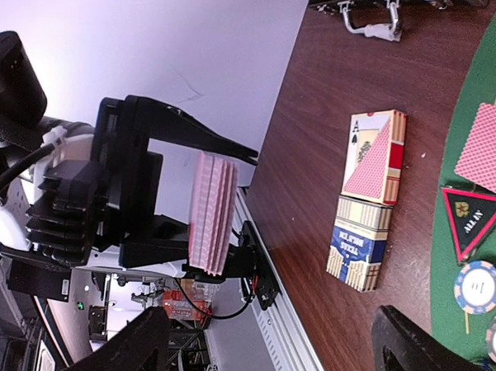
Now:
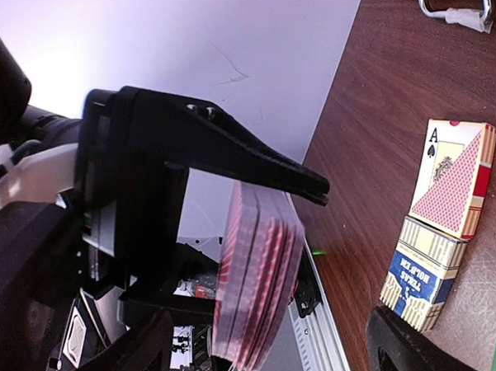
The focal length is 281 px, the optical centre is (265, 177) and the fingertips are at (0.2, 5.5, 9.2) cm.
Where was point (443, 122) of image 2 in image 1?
[362, 115]
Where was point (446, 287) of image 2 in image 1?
[379, 248]
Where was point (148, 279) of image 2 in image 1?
[137, 233]
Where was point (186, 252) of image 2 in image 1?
[163, 219]
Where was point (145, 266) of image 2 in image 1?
[133, 229]
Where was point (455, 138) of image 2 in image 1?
[371, 125]
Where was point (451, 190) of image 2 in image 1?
[372, 166]
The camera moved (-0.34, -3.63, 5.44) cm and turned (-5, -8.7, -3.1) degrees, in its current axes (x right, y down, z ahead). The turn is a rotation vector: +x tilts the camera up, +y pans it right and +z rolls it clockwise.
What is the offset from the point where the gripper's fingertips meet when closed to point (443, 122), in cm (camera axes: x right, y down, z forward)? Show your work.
In image 1: (362, 115)
Lens distortion: too large to triangulate
Estimated depth ≈ 20.5 cm
Right of the camera ≈ 15.3 cm
Down from the camera ≈ -4.7 cm
From the fingertips = (right, down, depth) − fingertips = (15.3, -4.7, 20.5) − (0.2, 5.5, 9.2) = (15.1, -10.2, 11.3) cm
Is that point where the fingertips would close? no
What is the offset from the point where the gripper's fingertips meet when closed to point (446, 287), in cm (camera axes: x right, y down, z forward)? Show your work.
In image 1: (379, 248)
Lens distortion: too large to triangulate
Estimated depth ≈ 18.8 cm
Right of the camera ≈ 15.1 cm
Down from the camera ≈ 9.2 cm
From the fingertips = (right, down, depth) − fingertips = (15.1, 9.2, 18.8) − (0.2, 5.5, 9.2) = (14.9, 3.7, 9.6) cm
Is that point where the fingertips would close? no
